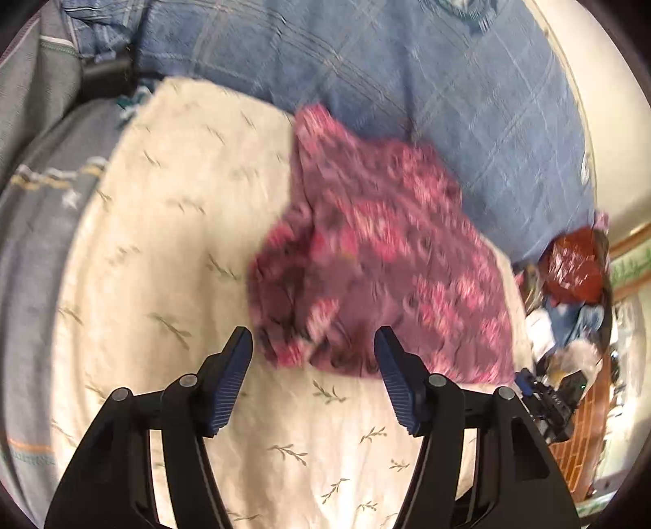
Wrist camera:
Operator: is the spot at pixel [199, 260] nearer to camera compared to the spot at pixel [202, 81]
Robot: Yep.
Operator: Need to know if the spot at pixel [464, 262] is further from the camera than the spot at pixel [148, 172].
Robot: Yep.
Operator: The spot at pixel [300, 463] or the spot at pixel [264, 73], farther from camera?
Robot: spot at pixel [264, 73]
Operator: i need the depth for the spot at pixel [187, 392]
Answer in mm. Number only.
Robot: 66
